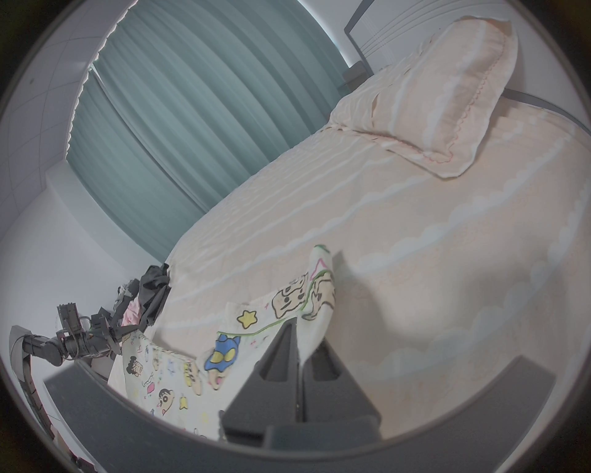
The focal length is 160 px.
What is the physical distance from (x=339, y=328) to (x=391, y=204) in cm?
13.1

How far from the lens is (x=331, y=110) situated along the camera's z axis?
38.86 inches

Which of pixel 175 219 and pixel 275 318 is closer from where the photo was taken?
pixel 275 318

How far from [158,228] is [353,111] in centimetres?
227.6

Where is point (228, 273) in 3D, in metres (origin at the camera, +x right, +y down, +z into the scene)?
(-0.116, 0.064, 0.262)

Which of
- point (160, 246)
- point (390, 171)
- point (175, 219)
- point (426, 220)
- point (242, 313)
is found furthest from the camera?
point (160, 246)

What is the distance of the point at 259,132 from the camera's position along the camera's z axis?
107.9 cm

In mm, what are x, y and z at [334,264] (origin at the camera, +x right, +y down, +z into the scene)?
(37, 27, 147)

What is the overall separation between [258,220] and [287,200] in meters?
0.08

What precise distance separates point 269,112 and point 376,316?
52.73 inches

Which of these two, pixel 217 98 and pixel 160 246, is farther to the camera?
pixel 160 246

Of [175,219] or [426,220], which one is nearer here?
[426,220]

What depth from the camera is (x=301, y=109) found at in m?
0.98

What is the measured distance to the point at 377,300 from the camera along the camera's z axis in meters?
0.10

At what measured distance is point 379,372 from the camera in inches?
2.73

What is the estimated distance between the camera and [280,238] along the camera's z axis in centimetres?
23.8

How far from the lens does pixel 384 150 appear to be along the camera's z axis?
0.23 meters

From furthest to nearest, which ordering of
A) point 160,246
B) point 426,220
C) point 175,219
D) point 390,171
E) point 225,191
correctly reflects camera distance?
point 160,246, point 175,219, point 225,191, point 390,171, point 426,220

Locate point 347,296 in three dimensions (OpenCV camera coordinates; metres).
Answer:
(0.041, 0.047, 0.118)

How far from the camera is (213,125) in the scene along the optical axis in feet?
3.35

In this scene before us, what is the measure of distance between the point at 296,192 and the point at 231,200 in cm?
60.5

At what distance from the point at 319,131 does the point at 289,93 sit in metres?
0.53

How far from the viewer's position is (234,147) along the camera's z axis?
3.752ft
